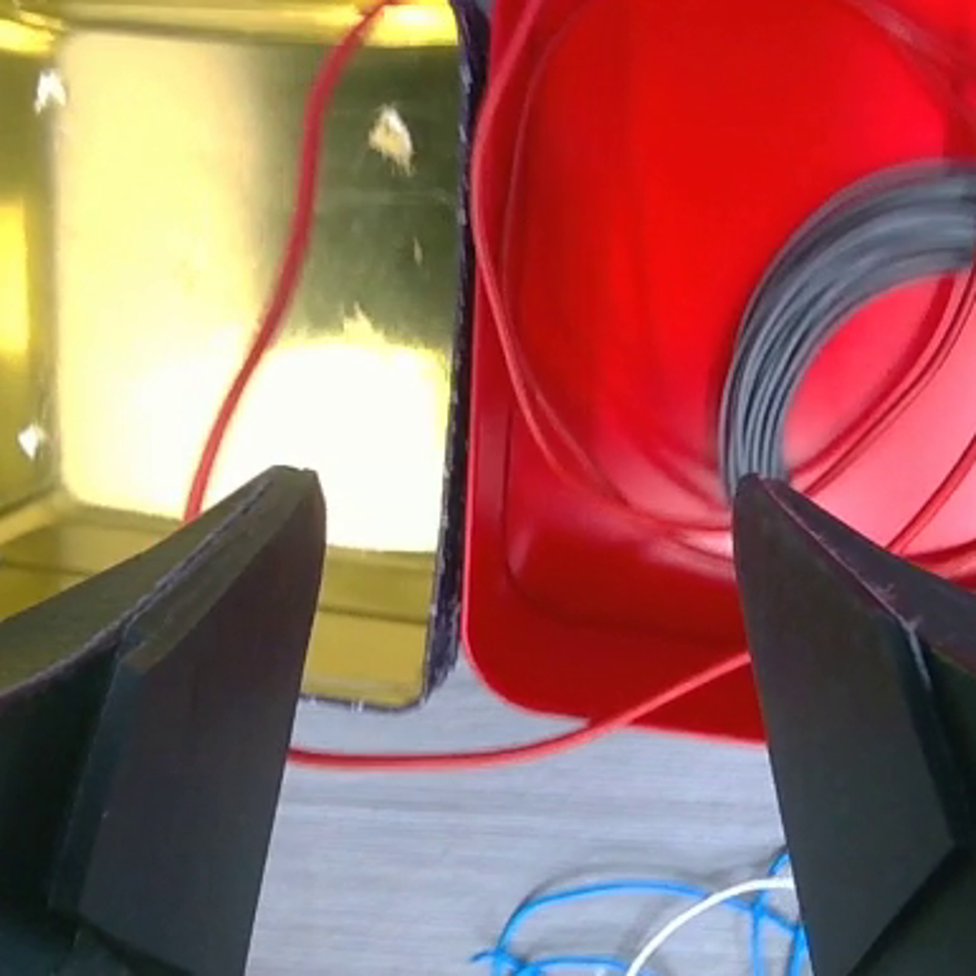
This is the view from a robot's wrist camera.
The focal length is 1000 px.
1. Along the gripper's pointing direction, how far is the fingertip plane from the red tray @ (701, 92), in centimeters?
13.4 cm
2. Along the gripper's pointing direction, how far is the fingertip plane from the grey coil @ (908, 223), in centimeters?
10.3 cm
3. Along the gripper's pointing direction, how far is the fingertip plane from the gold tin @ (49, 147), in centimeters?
15.0 cm
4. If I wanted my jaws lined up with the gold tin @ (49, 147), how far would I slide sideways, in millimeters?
left by 138 mm
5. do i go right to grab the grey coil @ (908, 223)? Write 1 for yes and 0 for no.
1
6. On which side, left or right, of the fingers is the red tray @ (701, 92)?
right
